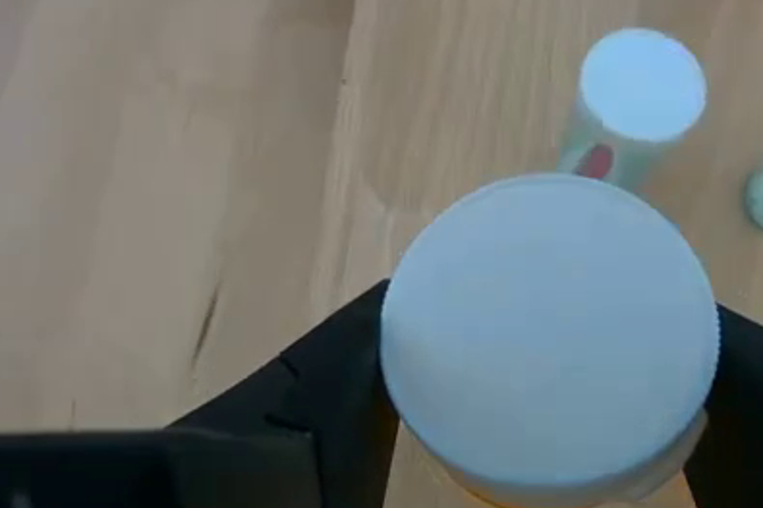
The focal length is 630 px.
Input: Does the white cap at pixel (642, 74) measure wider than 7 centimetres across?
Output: no
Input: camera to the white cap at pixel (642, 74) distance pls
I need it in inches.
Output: 5.1
